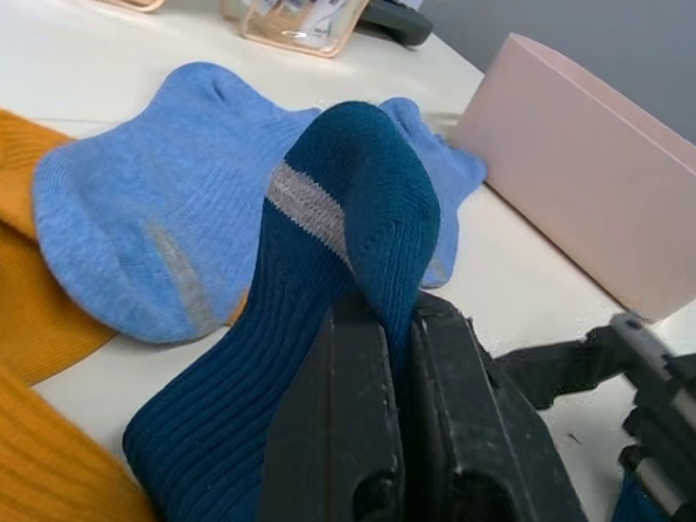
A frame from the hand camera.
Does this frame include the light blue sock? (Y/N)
Y
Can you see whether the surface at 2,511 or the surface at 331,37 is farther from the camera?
surface at 331,37
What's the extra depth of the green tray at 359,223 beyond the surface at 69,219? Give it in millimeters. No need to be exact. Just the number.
no green tray in view
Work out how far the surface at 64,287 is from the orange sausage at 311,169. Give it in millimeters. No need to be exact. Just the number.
orange sausage not visible
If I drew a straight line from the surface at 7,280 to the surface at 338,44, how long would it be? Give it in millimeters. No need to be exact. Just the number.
395
